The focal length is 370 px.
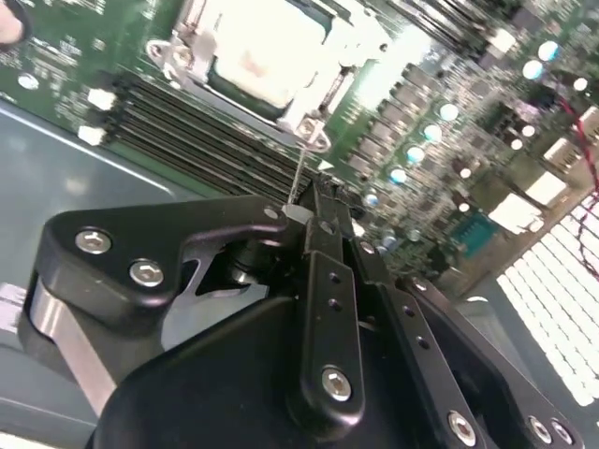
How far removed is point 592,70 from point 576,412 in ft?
0.52

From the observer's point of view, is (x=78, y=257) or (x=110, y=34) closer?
(x=78, y=257)

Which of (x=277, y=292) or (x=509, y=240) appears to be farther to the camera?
(x=509, y=240)

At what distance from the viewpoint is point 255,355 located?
0.226 feet

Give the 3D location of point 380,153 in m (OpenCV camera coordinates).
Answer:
(0.045, -0.038, 0.203)

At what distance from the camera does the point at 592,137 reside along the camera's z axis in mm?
183

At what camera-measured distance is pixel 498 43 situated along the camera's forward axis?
0.520ft

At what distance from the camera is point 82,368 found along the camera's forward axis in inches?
2.60

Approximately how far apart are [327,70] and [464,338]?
0.437ft

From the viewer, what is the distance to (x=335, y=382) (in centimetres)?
6.3

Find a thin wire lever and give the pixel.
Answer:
(297, 173)

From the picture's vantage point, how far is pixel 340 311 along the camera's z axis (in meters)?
0.08

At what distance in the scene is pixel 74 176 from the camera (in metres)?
0.19

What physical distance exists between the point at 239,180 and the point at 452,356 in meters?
0.15

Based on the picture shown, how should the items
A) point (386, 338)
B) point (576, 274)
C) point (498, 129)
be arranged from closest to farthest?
point (386, 338), point (576, 274), point (498, 129)

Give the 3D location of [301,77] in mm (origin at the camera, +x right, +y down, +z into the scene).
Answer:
(2, -70, 178)

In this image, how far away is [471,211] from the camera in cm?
22.3

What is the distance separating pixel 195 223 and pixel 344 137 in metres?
0.13
